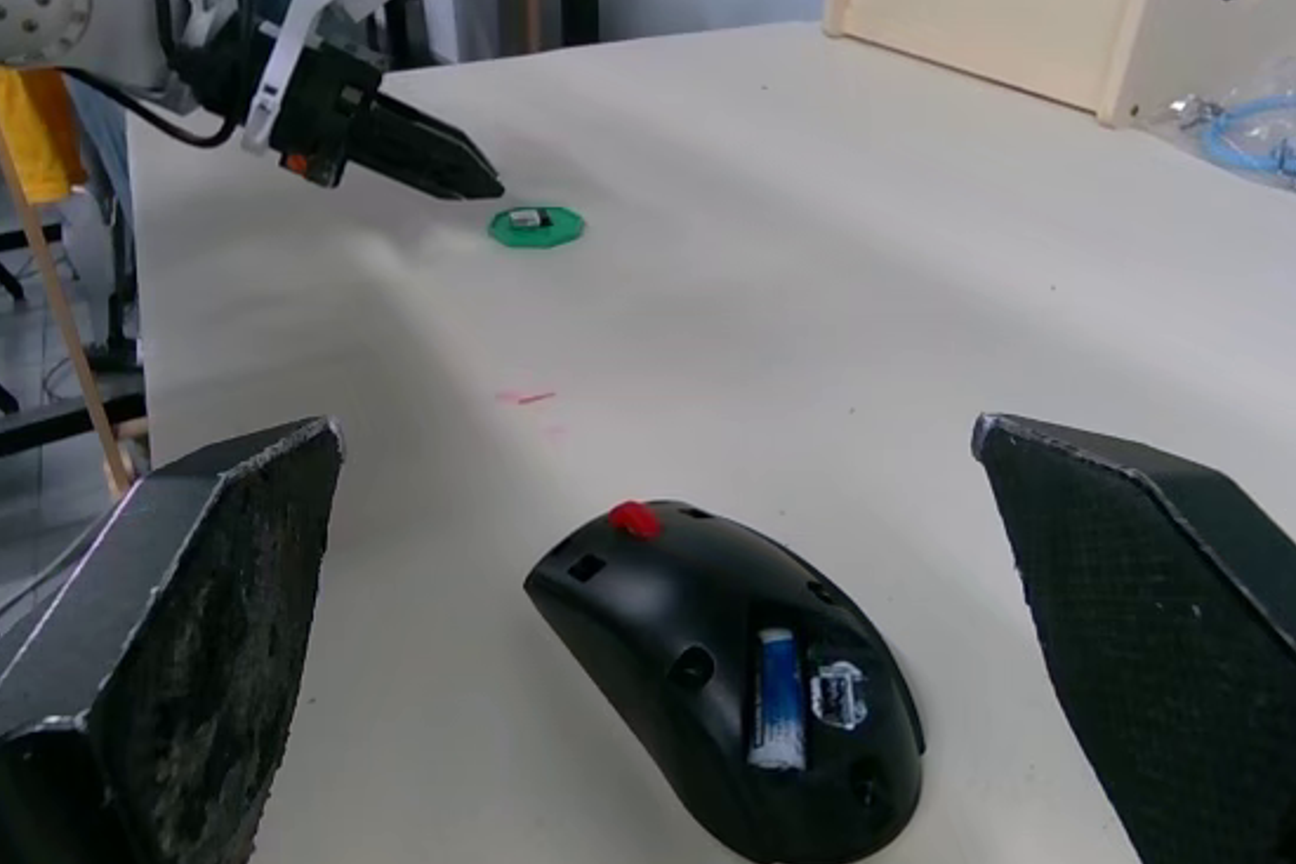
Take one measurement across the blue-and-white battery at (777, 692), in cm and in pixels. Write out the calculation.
Physical size ≈ 3.0 cm
Edge pixels: (777, 629), (777, 768)
Apparent size = 768 − 629 = 139 px
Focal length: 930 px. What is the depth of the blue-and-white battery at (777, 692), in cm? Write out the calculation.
Distance from the camera = focal length × physical size / apparent size = 930 × 3.0 / 139 = 20.1 cm
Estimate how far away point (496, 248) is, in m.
0.456
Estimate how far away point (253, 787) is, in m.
0.076
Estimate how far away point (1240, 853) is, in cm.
6.4
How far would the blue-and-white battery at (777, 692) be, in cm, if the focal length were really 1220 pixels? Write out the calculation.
Distance from the camera = focal length × physical size / apparent size = 1220 × 3.0 / 139 = 26.3 cm
